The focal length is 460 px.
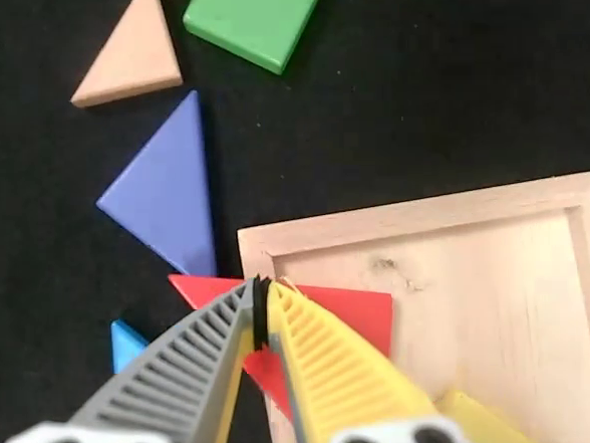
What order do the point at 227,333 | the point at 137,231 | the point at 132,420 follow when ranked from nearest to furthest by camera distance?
the point at 132,420 → the point at 227,333 → the point at 137,231

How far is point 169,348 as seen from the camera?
0.097m

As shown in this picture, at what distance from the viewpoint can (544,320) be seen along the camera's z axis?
0.152 m

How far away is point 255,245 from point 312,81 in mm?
58

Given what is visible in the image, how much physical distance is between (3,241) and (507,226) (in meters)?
0.163

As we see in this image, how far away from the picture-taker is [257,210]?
0.149 metres

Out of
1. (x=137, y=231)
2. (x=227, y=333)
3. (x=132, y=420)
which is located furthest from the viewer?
(x=137, y=231)

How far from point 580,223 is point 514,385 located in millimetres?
57

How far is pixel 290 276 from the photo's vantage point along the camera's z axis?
14.5 cm

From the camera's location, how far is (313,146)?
5.99 inches

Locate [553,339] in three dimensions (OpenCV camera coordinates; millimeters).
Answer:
(84, 38, 152)

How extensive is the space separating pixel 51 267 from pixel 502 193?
0.148 metres

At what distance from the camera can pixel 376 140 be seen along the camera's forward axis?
15.4 centimetres

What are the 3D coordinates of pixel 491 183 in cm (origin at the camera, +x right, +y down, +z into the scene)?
(6.6, -1.3, 15.5)

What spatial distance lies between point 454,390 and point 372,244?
0.172ft

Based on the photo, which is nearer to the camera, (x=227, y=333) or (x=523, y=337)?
(x=227, y=333)

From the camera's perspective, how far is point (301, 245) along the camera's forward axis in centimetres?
14.5

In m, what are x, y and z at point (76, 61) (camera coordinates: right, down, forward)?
(-0.072, -0.052, 0.149)

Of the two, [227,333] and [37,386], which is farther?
[37,386]

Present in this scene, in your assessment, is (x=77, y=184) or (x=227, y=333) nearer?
(x=227, y=333)

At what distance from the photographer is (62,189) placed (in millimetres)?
146

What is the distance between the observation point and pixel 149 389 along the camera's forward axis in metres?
0.085

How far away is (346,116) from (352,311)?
0.064 meters
